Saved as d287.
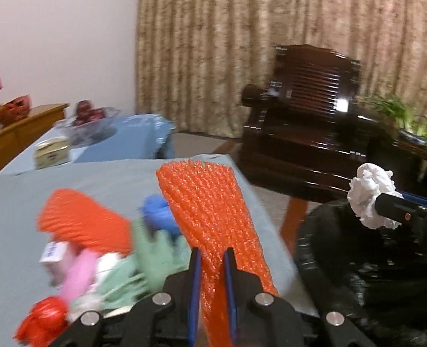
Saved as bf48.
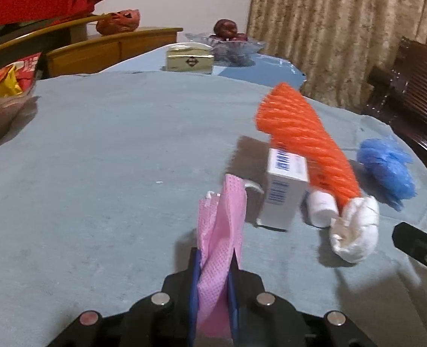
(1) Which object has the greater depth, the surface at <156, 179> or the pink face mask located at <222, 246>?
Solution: surface at <156, 179>
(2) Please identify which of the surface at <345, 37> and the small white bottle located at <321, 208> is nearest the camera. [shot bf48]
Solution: small white bottle located at <321, 208>
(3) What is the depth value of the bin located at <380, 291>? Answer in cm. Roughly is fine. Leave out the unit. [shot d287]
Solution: 34
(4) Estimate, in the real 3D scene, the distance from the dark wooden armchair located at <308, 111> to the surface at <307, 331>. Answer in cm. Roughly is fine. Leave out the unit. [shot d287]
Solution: 183
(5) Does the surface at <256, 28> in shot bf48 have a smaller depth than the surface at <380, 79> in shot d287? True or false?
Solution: false
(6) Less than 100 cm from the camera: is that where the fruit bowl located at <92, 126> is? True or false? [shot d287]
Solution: true
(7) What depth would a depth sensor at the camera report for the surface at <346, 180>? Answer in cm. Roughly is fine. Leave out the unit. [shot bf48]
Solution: 19
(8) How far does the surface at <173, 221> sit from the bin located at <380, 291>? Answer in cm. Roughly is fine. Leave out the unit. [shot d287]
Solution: 44
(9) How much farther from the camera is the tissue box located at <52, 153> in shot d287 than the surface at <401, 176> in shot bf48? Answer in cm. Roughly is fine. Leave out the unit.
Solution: 36
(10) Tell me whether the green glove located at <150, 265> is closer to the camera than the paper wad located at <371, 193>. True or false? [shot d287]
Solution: false
